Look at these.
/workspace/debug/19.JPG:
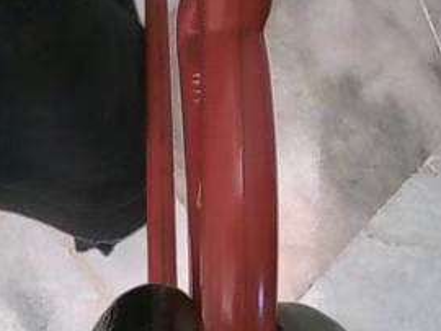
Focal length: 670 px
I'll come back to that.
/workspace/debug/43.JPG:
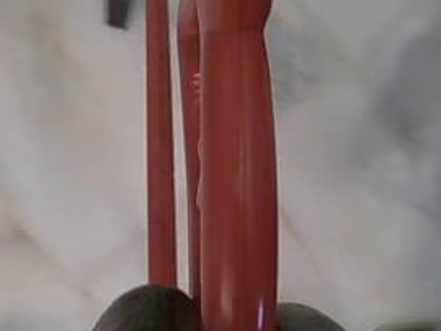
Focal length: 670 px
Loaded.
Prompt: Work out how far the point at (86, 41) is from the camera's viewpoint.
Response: 67.6 cm

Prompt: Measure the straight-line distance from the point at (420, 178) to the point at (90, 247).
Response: 32.8 cm

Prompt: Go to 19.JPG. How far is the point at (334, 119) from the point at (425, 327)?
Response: 22.5 cm

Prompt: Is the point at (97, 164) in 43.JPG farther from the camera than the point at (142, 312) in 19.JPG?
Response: yes

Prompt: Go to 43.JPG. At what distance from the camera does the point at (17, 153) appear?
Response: 66.4 cm

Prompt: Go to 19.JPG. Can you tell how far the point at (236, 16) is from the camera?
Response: 7.4 cm

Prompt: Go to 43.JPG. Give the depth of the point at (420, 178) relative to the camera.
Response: 66.1 cm

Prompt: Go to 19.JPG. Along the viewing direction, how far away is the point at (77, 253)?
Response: 66.5 cm

